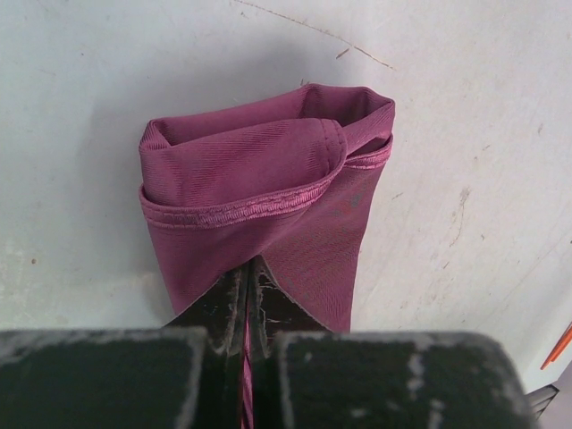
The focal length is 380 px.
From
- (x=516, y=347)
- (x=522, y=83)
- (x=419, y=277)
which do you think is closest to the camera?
(x=522, y=83)

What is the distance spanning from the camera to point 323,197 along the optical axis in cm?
14.2

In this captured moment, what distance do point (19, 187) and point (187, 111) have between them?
0.171 ft

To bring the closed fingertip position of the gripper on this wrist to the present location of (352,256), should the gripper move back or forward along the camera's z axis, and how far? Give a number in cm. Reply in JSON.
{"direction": "forward", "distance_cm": 2.9}

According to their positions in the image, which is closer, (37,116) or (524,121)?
(37,116)

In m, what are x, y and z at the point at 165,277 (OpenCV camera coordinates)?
(-0.040, 0.021, 0.124)

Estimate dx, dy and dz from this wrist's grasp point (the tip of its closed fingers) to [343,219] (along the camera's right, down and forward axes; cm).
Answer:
(3.8, -1.6, 1.1)

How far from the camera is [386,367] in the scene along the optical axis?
0.03m

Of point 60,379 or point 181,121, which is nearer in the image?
point 60,379

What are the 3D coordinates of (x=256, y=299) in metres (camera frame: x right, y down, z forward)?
(-0.007, 0.021, 0.095)

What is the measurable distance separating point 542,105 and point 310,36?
0.601 feet

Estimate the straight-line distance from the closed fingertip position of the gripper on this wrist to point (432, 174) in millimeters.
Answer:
116

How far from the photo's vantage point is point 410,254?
232mm

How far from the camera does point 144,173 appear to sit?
0.11 metres

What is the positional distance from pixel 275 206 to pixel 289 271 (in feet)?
0.17

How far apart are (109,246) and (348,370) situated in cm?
10.8

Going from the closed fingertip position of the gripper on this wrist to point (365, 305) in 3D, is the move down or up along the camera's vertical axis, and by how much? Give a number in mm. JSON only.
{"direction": "down", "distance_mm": 35}

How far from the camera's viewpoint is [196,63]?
0.369 ft

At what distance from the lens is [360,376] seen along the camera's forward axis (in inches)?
1.26

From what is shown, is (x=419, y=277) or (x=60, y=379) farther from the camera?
(x=419, y=277)

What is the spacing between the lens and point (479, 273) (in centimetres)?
30.4

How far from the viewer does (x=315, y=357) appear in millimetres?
33

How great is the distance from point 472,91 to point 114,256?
0.18 meters

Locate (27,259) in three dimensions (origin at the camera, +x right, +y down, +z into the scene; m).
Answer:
(-0.077, 0.013, 0.107)

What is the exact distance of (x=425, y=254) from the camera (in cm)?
24.2

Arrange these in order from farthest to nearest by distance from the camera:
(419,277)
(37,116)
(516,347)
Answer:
(516,347)
(419,277)
(37,116)

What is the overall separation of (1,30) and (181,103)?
0.156 ft
